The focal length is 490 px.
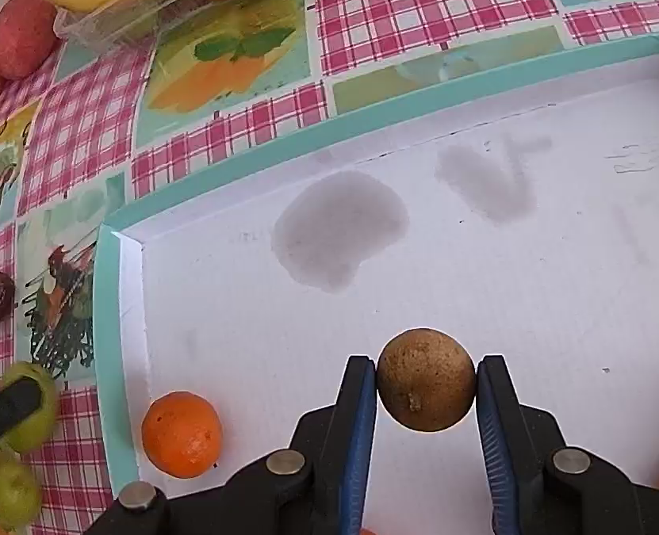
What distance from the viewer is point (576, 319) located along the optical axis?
166mm

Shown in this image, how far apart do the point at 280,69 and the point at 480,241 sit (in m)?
0.144

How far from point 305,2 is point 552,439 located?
271 millimetres

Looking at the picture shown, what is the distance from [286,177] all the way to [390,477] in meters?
0.137

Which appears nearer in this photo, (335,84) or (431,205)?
(431,205)

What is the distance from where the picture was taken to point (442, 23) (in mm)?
220

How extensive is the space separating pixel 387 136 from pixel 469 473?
0.142 m

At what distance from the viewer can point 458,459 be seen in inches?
6.61

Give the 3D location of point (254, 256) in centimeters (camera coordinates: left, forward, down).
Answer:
(3.4, 22.2, -0.5)

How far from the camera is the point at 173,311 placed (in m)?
0.231

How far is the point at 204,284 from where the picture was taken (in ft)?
0.747

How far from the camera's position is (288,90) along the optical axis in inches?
9.43

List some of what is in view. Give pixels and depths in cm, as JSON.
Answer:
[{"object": "brown round fruit", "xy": [425, 380], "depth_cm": 10.9}]

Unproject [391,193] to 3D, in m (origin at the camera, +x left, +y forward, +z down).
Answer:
(-0.026, 0.206, -0.032)

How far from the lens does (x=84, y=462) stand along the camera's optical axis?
0.764 ft

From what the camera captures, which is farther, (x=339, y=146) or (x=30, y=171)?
(x=30, y=171)

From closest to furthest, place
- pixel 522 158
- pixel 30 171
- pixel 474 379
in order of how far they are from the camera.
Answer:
1. pixel 474 379
2. pixel 522 158
3. pixel 30 171

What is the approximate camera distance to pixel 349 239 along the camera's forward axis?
0.208 meters
